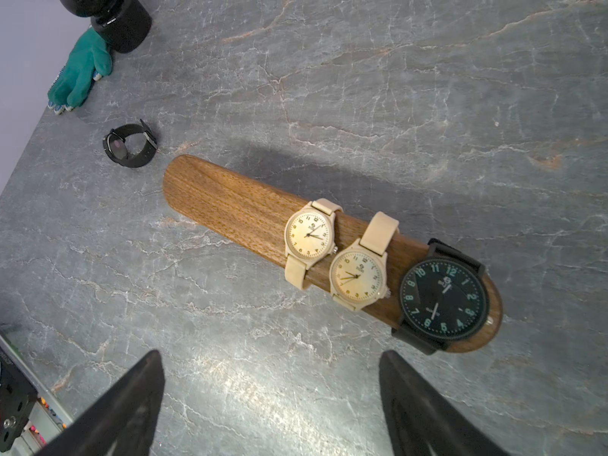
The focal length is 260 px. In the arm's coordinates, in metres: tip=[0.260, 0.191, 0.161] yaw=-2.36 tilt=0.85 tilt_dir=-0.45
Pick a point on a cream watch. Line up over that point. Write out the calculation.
Cream watch: pixel (357, 274)
Spot straight below the gripper: (329, 337)
Offset right in the image ≈ 0.031 m
Offset up in the image ≈ 0.038 m
Image right, in the arm's axes = (cos(yaw), sin(yaw)) = (cos(-2.36), sin(-2.36)) = (-0.710, -0.704)
Image up, in the arm's axes = (-sin(yaw), cos(yaw)) = (0.704, -0.710)
Move = offset right * image right + offset up * image up = 0.031 * (-0.710, -0.704) + 0.038 * (0.704, -0.710) = (0.005, -0.049) m
Target = tip + move = (0.260, 0.191) + (0.005, -0.049) = (0.265, 0.142) m
Length of the move = sqrt(0.005^2 + (-0.049)^2) = 0.049 m
Already lined up (within 0.02 m)? 0.049 >= 0.02, so no
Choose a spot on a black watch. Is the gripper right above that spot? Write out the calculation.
Black watch: pixel (443, 293)
Spot straight below the gripper: (329, 337)
Offset right in the image ≈ 0.072 m
Offset up in the image ≈ 0.027 m
Image right, in the arm's axes = (cos(yaw), sin(yaw)) = (cos(-2.36), sin(-2.36)) = (-0.710, -0.704)
Image up, in the arm's axes = (-sin(yaw), cos(yaw)) = (0.704, -0.710)
Move = offset right * image right + offset up * image up = 0.072 * (-0.710, -0.704) + 0.027 * (0.704, -0.710) = (-0.032, -0.070) m
Target = tip + move = (0.260, 0.191) + (-0.032, -0.070) = (0.228, 0.121) m
Length of the move = sqrt((-0.032)^2 + (-0.070)^2) = 0.077 m
Lined up (within 0.02 m)? 0.077 >= 0.02, so no
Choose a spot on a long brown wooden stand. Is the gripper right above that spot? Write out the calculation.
Long brown wooden stand: pixel (238, 206)
Spot straight below the gripper: (329, 337)
Offset right in the image ≈ -0.051 m
Offset up in the image ≈ 0.090 m
Image right, in the arm's axes = (cos(yaw), sin(yaw)) = (cos(-2.36), sin(-2.36)) = (-0.710, -0.704)
Image up, in the arm's axes = (-sin(yaw), cos(yaw)) = (0.704, -0.710)
Move = offset right * image right + offset up * image up = -0.051 * (-0.710, -0.704) + 0.090 * (0.704, -0.710) = (0.100, -0.028) m
Target = tip + move = (0.260, 0.191) + (0.100, -0.028) = (0.360, 0.163) m
Length of the move = sqrt(0.100^2 + (-0.028)^2) = 0.104 m
Lined up (within 0.02 m)? 0.104 >= 0.02, so no
